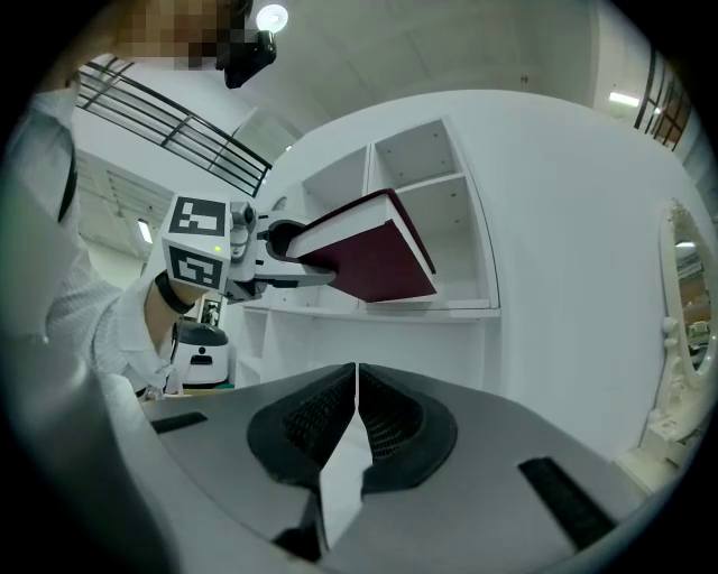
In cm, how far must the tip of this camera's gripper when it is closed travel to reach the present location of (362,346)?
55.2

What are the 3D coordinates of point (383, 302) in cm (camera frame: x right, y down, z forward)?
(5.0, 3.9, 35.6)

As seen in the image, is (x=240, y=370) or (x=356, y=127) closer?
(x=240, y=370)

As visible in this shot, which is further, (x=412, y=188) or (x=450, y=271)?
(x=450, y=271)

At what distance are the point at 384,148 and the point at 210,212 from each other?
655mm

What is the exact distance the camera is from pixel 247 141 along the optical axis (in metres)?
1.957

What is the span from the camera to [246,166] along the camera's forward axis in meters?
2.032

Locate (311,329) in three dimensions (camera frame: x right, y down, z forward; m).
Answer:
(-0.228, 0.213, 0.767)

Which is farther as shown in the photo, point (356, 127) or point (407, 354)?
point (356, 127)

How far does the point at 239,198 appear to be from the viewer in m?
1.863

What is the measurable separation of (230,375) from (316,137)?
2.634m

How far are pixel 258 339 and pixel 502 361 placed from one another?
3.066ft

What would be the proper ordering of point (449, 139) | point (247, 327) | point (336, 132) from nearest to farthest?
point (449, 139), point (247, 327), point (336, 132)

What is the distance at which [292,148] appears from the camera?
2037mm

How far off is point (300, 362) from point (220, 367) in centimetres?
91.2

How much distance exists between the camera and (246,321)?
740 mm

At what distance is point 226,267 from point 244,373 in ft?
2.672

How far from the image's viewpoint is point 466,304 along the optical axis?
26.8 cm

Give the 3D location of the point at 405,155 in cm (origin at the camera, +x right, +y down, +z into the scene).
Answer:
(17.9, -50.3, 55.9)

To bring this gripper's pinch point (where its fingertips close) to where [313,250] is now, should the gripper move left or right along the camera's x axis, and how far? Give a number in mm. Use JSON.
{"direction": "left", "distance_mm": 44}

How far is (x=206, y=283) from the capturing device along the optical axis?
13.7cm

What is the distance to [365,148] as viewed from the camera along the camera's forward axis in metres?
0.563

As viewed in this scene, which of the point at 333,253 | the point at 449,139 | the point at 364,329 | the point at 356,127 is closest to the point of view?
the point at 333,253

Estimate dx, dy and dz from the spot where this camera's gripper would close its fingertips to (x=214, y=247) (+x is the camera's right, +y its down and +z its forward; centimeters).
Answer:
(-11.7, -8.5, 1.2)

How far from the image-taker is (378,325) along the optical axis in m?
0.613

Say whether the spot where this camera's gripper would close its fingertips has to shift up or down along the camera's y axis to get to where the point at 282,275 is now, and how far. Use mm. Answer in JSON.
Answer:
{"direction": "up", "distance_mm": 62}

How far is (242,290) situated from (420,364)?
20.87 inches
